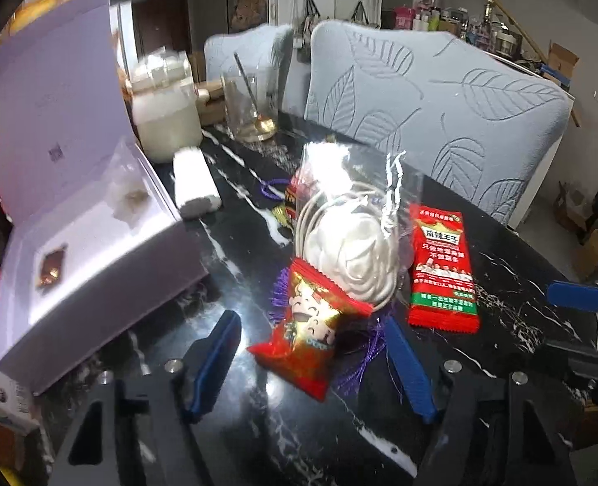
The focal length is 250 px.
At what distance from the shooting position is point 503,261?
0.189 m

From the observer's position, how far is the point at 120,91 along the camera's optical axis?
0.215 m

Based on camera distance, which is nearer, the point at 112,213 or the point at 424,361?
the point at 424,361

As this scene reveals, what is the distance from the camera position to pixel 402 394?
12.3cm

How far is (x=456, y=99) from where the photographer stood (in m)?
0.267

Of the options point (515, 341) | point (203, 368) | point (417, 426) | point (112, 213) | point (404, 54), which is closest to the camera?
point (203, 368)

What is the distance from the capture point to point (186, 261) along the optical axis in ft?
0.555

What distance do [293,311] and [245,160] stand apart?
24.3 centimetres

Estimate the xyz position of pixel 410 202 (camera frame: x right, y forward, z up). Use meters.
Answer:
(0.086, 0.181, 0.032)

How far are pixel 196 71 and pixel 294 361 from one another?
92.3cm

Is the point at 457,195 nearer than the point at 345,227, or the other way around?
the point at 345,227

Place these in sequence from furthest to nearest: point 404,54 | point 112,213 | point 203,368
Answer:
point 404,54 > point 112,213 > point 203,368

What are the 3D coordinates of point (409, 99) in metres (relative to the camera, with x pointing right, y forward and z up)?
(0.168, 0.319, 0.225)

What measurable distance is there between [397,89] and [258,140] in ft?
0.773

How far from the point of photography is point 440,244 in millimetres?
192

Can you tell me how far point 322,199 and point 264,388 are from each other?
12.3 centimetres

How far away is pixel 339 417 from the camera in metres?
0.118

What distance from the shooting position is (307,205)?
6.53 inches

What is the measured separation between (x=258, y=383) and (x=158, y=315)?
0.093 metres

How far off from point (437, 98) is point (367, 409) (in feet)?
1.283

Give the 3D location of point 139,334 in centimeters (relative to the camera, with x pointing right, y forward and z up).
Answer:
(-12.0, 15.3, -6.7)

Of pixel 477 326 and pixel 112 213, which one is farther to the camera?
pixel 112 213

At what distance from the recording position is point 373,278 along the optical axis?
147mm
